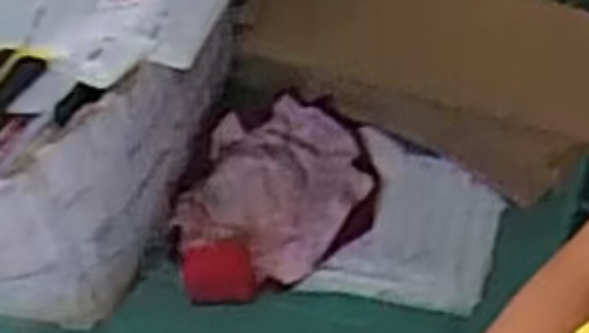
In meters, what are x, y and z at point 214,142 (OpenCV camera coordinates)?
(-0.055, -0.016, 0.889)

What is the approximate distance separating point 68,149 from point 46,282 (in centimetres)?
11.0

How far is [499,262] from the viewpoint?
848 mm

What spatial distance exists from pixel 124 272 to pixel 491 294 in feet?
0.799

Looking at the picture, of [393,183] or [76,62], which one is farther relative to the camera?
[393,183]

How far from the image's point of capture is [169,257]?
2.875ft

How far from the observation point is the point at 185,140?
0.845 metres

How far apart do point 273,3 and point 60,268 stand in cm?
26.6

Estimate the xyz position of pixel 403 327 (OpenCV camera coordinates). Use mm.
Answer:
(71, 106, 830)

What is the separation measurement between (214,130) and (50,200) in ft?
0.537

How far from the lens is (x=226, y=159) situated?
35.06 inches

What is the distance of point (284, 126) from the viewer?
0.919 m

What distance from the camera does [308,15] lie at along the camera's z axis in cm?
95.5

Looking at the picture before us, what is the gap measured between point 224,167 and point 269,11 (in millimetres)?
133

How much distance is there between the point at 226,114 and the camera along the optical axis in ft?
2.947

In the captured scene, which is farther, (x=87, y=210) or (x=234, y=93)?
(x=234, y=93)

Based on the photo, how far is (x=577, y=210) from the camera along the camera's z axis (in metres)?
0.856

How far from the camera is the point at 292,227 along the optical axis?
2.840ft

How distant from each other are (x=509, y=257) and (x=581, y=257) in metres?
0.365

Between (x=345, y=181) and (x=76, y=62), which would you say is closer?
(x=76, y=62)

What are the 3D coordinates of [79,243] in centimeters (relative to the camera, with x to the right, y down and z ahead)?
(-13.3, 4.8, 79.9)
